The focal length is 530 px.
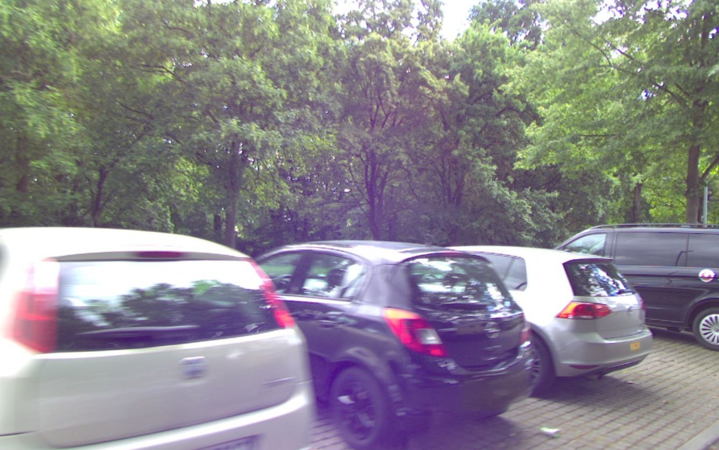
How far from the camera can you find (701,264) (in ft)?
28.9

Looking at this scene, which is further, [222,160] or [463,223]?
[463,223]

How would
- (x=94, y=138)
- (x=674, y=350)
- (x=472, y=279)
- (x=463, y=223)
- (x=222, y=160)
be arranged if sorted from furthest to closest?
(x=463, y=223) → (x=222, y=160) → (x=94, y=138) → (x=674, y=350) → (x=472, y=279)

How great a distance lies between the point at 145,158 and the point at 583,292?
15979 millimetres

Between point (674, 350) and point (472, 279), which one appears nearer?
point (472, 279)

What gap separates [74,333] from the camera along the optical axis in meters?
3.91

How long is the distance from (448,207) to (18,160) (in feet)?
55.7

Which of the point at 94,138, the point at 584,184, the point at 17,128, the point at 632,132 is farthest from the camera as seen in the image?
the point at 584,184

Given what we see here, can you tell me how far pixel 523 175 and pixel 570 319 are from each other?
23.1 meters

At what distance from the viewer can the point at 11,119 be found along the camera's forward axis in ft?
51.6

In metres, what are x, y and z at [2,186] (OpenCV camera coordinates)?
(-11.97, -1.24, 17.24)

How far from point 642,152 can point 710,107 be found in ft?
5.27

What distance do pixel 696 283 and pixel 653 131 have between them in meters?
5.65

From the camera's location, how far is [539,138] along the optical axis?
47.6 ft

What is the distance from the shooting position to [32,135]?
15881 mm

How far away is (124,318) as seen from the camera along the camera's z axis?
332 cm

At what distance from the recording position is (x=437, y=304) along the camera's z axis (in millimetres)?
3691

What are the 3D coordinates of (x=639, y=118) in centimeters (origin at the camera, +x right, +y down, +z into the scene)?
(628, -228, 1263)

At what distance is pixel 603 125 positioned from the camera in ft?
41.2

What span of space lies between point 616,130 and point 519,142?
362 inches

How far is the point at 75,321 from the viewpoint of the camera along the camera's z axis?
3.28m

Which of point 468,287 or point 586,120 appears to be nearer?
point 468,287

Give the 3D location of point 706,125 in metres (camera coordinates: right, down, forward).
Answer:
(8.01, -2.19, 13.11)
